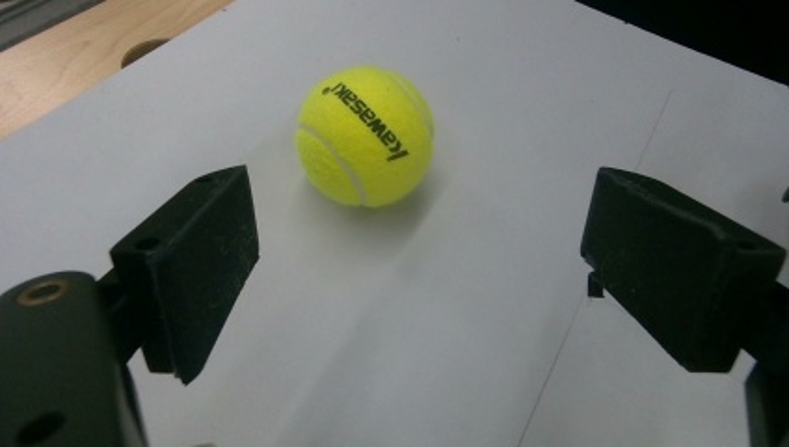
What gripper opening do I need for the ball at (363, 136)?
(1) 6.2 centimeters (2) 2.1 centimeters (3) 3.6 centimeters (4) 10.7 centimeters
Answer: 1
Quick one: depth of the ball at (363, 136)?
(1) 16.7 centimeters (2) 4.4 centimeters (3) 8.5 centimeters (4) 2.2 centimeters
Answer: 1
